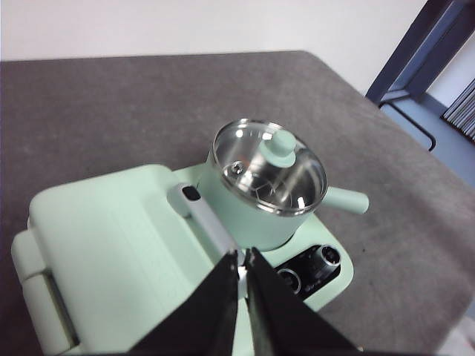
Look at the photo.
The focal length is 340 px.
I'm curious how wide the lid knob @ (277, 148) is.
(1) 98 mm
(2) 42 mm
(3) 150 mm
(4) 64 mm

2

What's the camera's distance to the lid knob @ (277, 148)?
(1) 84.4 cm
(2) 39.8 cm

2

